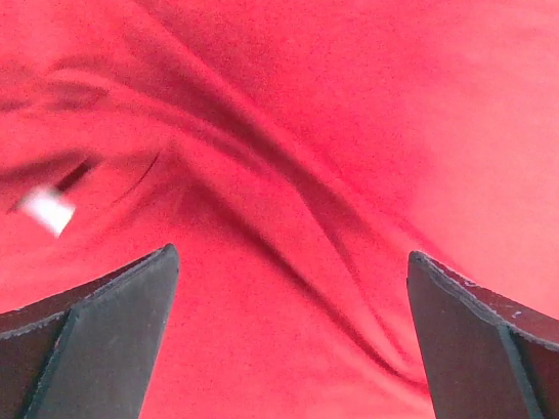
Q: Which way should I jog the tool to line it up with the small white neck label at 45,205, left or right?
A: Left!
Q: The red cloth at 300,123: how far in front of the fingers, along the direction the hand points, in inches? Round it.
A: About 3in, forward only.
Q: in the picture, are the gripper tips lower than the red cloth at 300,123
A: Yes.
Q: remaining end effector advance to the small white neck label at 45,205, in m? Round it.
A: Roughly 0.03m ahead of the tips.
